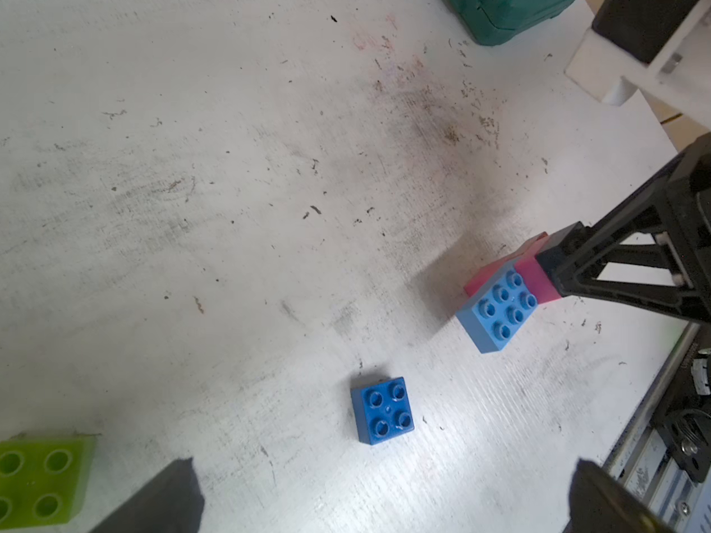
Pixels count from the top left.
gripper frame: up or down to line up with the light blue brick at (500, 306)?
Down
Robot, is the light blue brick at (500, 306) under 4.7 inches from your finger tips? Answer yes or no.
No
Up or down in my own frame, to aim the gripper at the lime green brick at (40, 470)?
Down
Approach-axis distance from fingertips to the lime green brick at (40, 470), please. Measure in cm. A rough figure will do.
4 centimeters
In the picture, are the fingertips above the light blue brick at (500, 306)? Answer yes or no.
No
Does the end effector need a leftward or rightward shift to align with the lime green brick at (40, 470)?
Left
